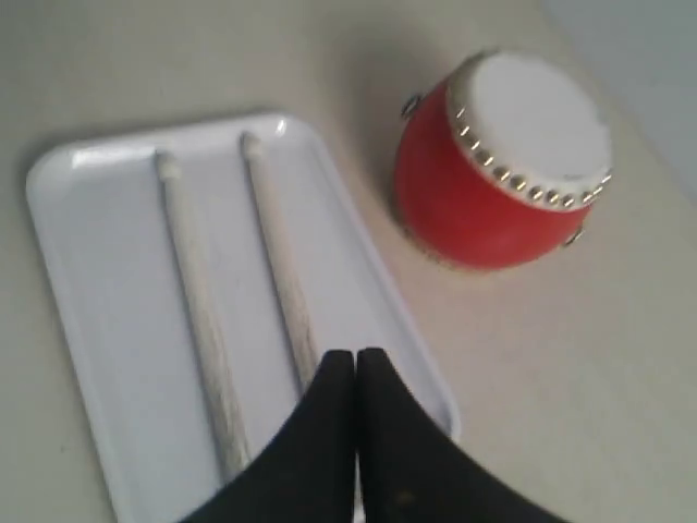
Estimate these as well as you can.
Am I right that the spot at (606, 486) is closer to the camera than the tray @ (97, 294), or not? no
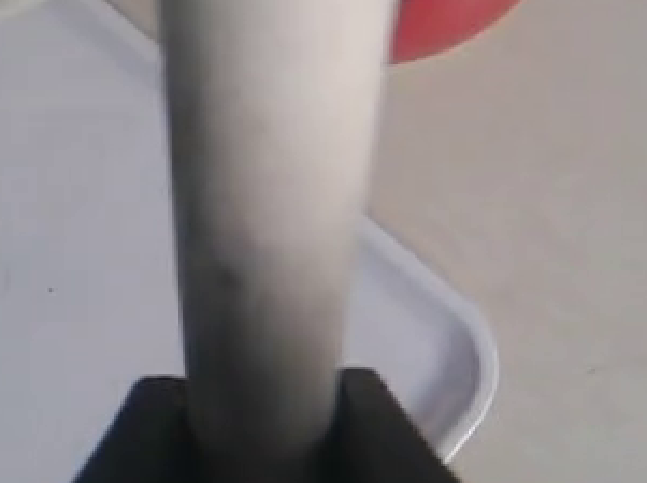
Am I right that the spot at (448, 475) is closer to the camera than the spot at (514, 396), or not? yes
